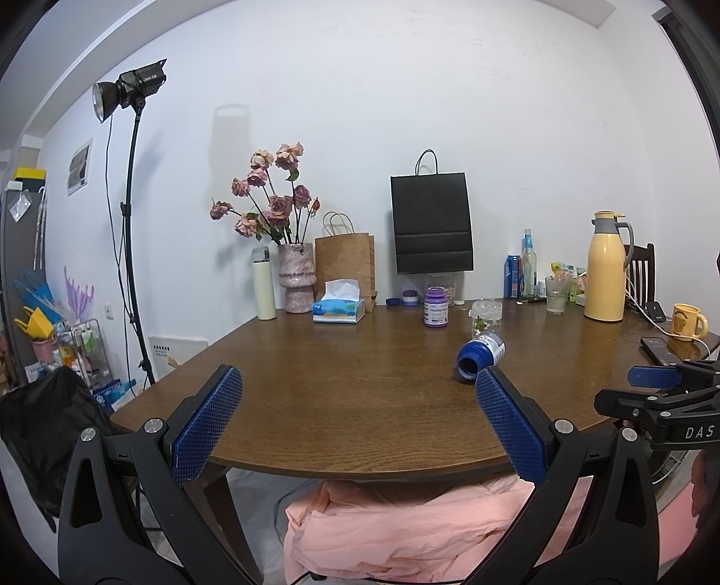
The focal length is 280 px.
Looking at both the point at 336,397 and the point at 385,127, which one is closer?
the point at 336,397

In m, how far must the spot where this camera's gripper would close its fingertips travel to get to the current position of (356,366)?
0.390

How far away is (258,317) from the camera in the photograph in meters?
0.875

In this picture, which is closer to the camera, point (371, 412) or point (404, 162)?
point (371, 412)

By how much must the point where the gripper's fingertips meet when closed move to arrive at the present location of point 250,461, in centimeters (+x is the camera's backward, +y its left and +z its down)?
(-11.9, 12.0, 16.0)

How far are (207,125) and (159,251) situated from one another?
63.1 centimetres

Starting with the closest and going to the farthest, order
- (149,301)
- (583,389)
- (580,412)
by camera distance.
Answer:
(580,412) → (583,389) → (149,301)

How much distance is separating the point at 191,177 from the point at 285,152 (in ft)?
2.141

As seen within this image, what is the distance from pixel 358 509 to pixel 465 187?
89.4 cm

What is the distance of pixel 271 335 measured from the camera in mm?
712

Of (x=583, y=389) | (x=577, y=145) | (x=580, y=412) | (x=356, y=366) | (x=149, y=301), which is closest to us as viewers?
(x=580, y=412)

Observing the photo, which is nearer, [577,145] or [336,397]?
[336,397]

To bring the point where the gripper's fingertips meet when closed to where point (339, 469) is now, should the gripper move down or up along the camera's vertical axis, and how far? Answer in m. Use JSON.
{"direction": "down", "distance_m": 0.156}

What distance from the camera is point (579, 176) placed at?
0.888 metres

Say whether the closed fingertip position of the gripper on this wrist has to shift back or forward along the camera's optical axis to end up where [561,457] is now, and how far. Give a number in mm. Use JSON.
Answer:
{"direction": "back", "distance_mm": 81}

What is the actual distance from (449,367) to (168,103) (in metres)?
1.675

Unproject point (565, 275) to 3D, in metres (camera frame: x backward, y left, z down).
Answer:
(-0.848, -0.792, -0.042)

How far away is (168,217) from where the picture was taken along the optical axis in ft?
3.421

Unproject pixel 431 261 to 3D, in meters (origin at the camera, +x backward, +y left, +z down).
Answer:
(-0.873, -0.236, -0.080)

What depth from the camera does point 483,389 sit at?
0.103 m

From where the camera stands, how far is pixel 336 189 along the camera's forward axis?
3.231ft

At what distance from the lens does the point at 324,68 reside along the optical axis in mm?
904

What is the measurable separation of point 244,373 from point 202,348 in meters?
0.828

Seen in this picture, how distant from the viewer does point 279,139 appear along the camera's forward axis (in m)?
0.967

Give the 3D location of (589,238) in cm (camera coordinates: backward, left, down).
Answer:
(-92.9, -105.7, -21.9)

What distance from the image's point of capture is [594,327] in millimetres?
533

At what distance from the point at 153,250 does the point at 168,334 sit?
1.366 feet
